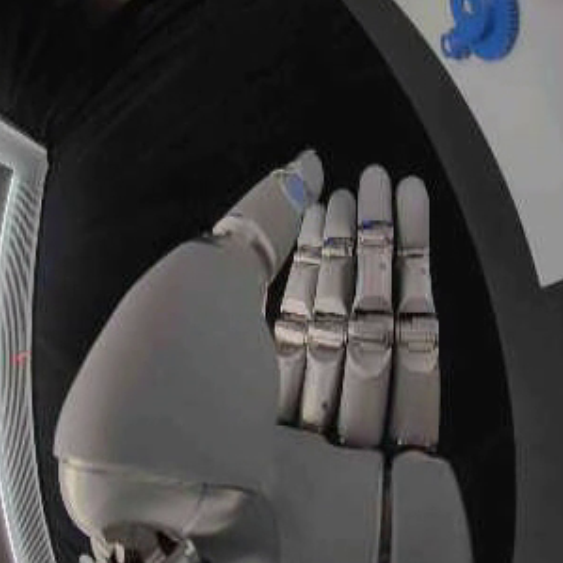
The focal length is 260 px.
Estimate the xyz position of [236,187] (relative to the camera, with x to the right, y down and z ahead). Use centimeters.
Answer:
(-12.4, -21.1, 69.0)

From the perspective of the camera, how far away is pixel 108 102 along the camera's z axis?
3.241 feet

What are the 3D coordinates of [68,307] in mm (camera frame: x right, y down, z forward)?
(-955, 100, 902)

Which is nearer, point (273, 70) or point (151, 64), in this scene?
point (273, 70)

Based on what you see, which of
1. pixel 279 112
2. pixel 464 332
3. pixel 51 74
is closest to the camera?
pixel 464 332

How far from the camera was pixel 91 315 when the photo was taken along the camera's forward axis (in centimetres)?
83.9

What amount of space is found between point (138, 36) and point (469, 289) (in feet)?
5.120

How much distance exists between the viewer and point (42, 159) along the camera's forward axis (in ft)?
3.749

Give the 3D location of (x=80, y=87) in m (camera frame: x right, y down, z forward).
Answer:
(-1.115, -0.900, 1.002)

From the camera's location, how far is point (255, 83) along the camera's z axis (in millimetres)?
716

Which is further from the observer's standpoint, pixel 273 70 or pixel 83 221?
pixel 83 221

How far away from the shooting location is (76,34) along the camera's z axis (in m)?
0.783

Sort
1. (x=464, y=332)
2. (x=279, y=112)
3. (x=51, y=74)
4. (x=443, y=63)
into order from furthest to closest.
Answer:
(x=51, y=74)
(x=279, y=112)
(x=464, y=332)
(x=443, y=63)

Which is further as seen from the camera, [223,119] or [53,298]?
[53,298]

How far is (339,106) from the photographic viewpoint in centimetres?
62.5

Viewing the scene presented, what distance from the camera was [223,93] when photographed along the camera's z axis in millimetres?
750

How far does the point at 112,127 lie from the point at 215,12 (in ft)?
2.069

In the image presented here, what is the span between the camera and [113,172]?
34.87 inches

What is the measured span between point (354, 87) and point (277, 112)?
22.5cm

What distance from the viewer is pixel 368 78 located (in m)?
0.607

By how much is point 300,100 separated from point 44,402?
160.0 cm

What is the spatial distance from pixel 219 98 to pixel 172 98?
234 mm

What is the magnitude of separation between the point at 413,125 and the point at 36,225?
1.929 m
